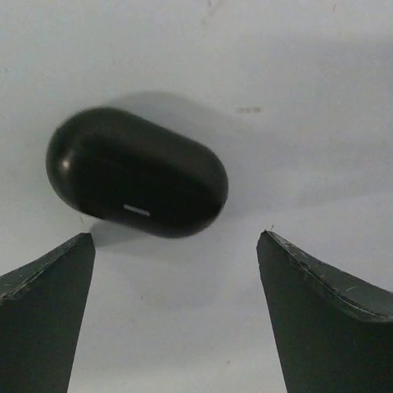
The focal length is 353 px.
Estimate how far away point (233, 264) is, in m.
0.176
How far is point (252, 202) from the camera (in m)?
0.160
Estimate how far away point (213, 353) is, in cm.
20.6
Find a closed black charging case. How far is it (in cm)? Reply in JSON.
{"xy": [136, 172], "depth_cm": 11.9}
